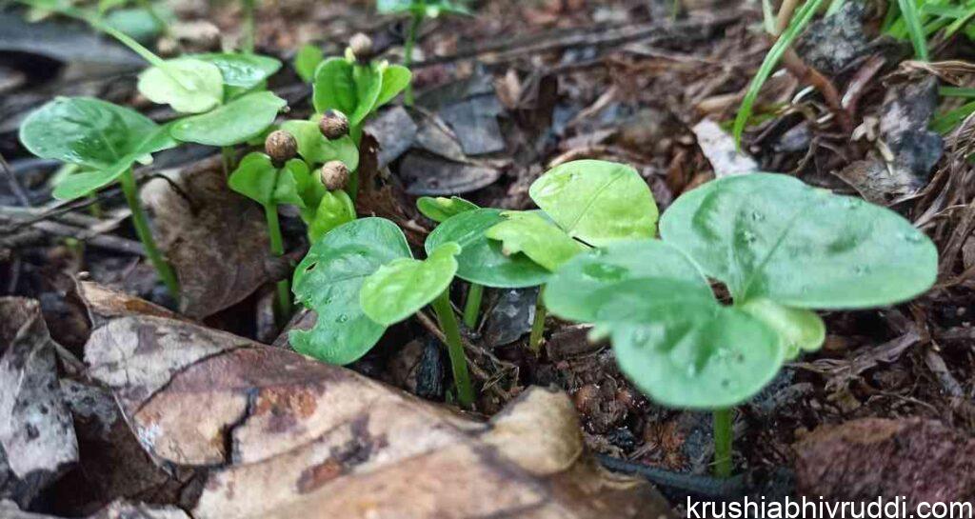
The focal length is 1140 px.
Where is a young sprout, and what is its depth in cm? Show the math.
Position in the image: (761, 279)
Edge pixels: (556, 314), (925, 235)
Apparent size = sqrt((925 - 556)**2 + (314 - 235)**2) = 377 px
True size ~ 5.6 cm
Depth = focal length * true size / apparent size = 1140 * 5.6 / 377 = 16.9 cm
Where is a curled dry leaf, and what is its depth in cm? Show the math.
Position in the image: (211, 240)
Edge pixels: (187, 169), (233, 303)
Apparent size = sqrt((233 - 187)**2 + (303 - 169)**2) = 142 px
True size ~ 3.1 cm
Depth = focal length * true size / apparent size = 1140 * 3.1 / 142 = 24.9 cm
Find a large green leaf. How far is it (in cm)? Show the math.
Position in the image: (799, 244)
Edge pixels: (664, 216), (935, 271)
Apparent size = sqrt((935 - 664)**2 + (271 - 216)**2) = 277 px
True size ~ 4.2 cm
Depth = focal length * true size / apparent size = 1140 * 4.2 / 277 = 17.3 cm
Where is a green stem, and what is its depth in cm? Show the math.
Position in the image: (148, 233)
Edge pixels: (122, 173), (176, 298)
Apparent size = sqrt((176 - 122)**2 + (298 - 173)**2) = 136 px
True size ~ 2.9 cm
Depth = focal length * true size / apparent size = 1140 * 2.9 / 136 = 24.3 cm
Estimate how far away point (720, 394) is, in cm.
15.4
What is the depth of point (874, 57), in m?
0.241
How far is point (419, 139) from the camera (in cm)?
27.5
